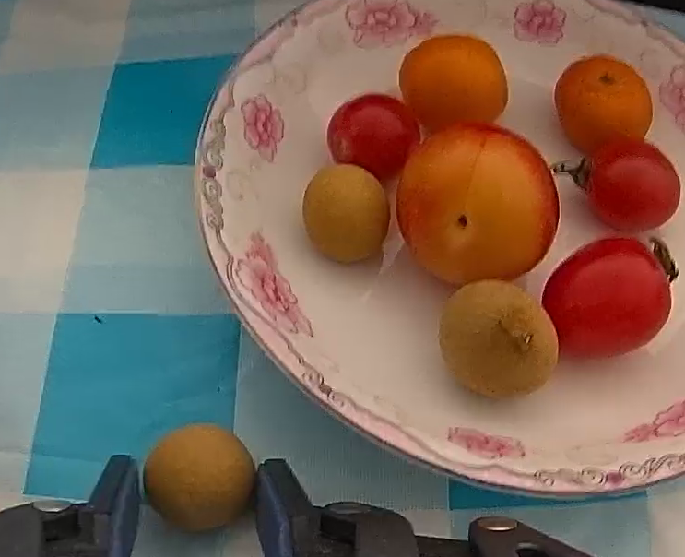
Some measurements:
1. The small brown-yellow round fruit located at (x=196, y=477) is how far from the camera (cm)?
Around 13.4 cm.
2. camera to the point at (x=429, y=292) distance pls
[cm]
Its depth is about 18.8 cm.
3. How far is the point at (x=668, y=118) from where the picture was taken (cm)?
Looks like 21.4 cm.
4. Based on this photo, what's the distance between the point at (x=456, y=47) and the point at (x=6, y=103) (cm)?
Estimated: 16.8 cm.
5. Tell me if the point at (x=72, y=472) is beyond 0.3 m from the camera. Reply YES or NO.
NO.
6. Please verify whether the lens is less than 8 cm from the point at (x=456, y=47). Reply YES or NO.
NO.
